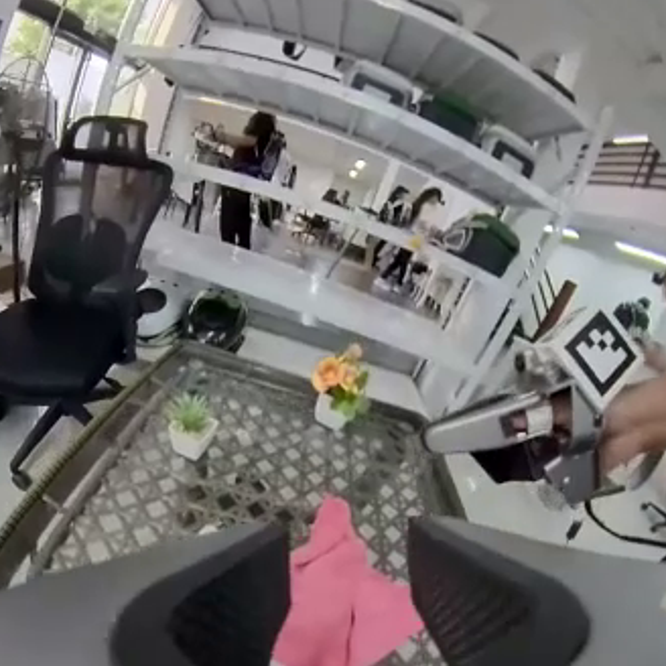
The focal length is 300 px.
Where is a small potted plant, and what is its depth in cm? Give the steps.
Position in the image: (193, 427)
Endpoints: (167, 410), (213, 437)
Size in pixels = √((213 − 167)² + (437 − 410)²) = 53 px
Actual size ≈ 7.2 cm
Depth = focal length × actual size ÷ size in pixels = 300 × 7.2 ÷ 53 = 40.8 cm
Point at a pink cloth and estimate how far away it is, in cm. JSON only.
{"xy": [350, 614], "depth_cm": 28.1}
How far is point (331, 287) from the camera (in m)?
1.662
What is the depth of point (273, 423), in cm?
55.3
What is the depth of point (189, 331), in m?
1.368
